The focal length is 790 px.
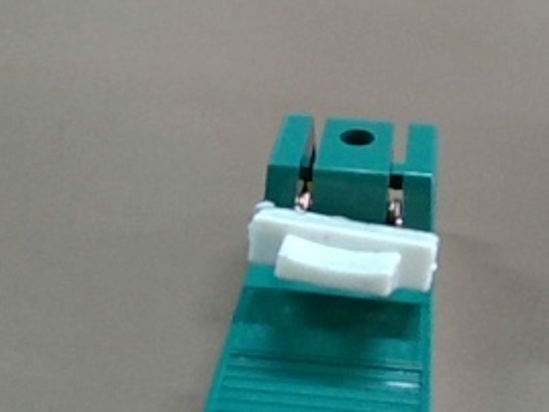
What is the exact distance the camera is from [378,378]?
0.505 ft

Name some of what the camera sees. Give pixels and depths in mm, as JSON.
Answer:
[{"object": "white lever", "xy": [343, 253], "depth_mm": 155}]

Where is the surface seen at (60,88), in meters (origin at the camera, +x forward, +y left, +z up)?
(0.331, 0.085, 0.047)

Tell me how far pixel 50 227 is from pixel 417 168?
12.1 centimetres

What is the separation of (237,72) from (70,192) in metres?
0.106

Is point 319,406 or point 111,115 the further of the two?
point 111,115

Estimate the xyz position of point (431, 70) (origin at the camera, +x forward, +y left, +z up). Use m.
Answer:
(0.348, -0.070, 0.060)

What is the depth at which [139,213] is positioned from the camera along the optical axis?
10.11 inches

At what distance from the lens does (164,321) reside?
0.214 meters

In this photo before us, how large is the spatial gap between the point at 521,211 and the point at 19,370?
0.522ft

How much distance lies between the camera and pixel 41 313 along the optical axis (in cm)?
21.8

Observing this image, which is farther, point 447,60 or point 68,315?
point 447,60

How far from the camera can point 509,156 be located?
286mm

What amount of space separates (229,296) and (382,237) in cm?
7.7

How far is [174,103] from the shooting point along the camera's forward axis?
0.321 metres

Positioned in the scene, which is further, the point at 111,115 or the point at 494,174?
the point at 111,115

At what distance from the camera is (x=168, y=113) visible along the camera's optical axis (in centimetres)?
31.3

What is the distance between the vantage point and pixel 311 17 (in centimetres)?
40.1
